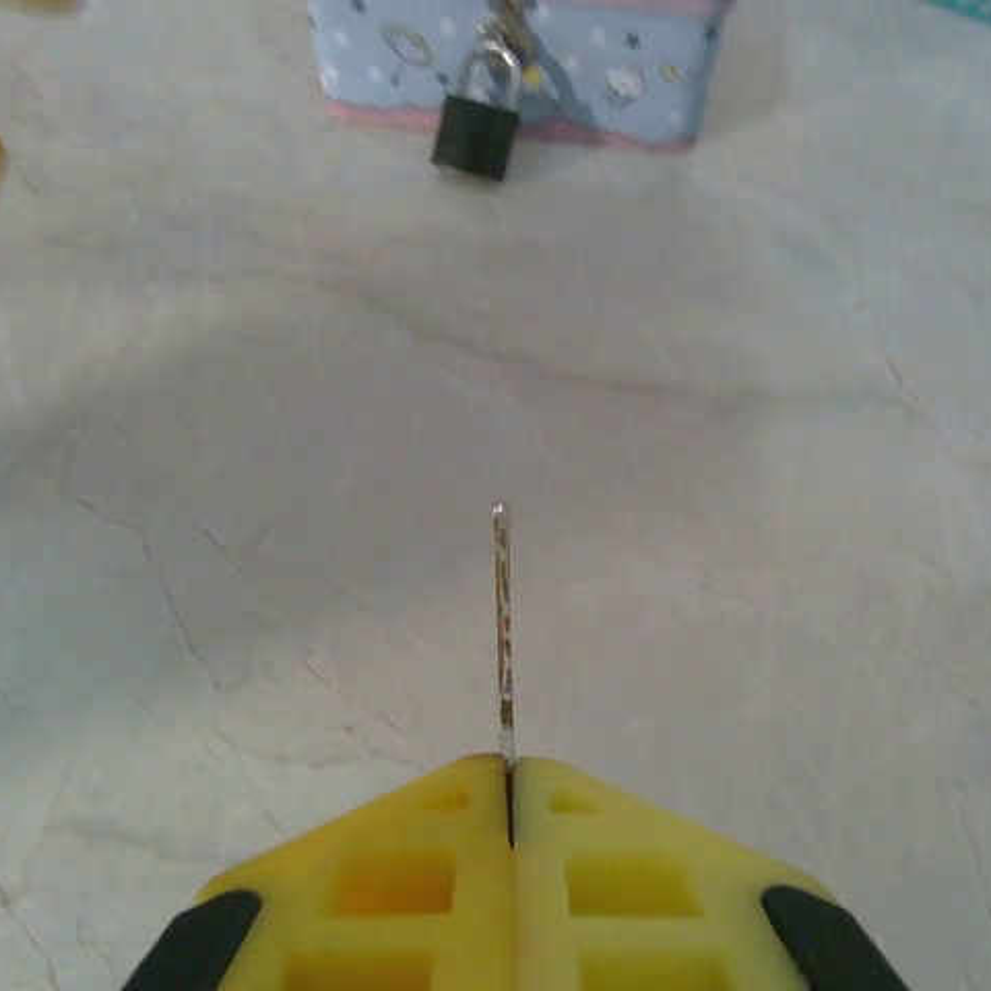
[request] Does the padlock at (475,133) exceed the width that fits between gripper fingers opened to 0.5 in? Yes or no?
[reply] Yes.
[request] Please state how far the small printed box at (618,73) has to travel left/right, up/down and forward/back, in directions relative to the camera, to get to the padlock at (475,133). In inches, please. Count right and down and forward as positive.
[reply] -2.3, 1.0, 0.0
